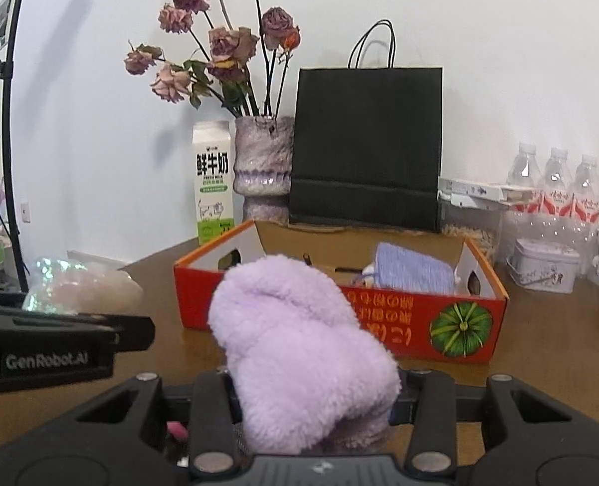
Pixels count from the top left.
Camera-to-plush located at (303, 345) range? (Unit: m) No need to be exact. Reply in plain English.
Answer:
Around 0.08 m.
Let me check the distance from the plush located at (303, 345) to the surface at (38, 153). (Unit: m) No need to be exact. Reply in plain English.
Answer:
approx 1.56 m
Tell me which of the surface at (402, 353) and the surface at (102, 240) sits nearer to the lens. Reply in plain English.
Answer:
Going with the surface at (402, 353).
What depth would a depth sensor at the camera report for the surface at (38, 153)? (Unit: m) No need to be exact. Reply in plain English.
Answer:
The depth is 1.18 m.
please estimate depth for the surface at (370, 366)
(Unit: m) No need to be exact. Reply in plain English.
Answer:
0.08 m or so.
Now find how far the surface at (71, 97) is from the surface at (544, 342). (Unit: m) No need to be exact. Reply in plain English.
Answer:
~1.41 m
